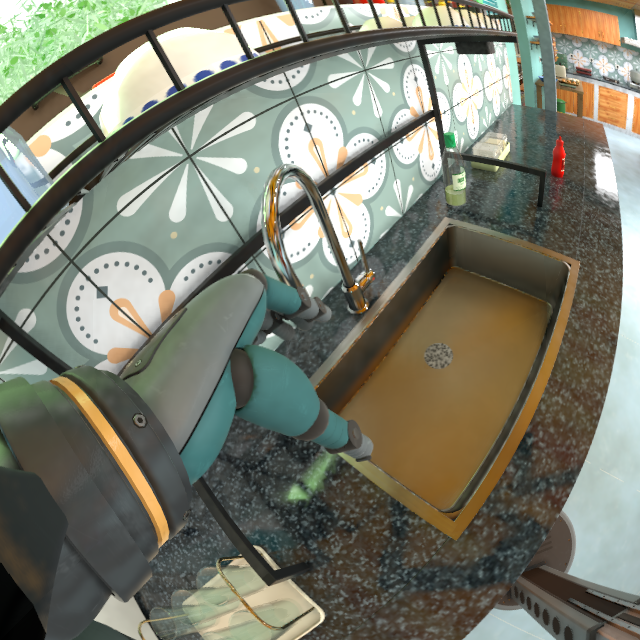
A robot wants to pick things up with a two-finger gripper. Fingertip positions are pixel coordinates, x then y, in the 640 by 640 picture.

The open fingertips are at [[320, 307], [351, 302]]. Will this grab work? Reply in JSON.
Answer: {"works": false, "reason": "finger_hits_object"}

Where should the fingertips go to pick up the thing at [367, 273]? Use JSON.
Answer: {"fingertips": [[338, 297], [373, 288]]}

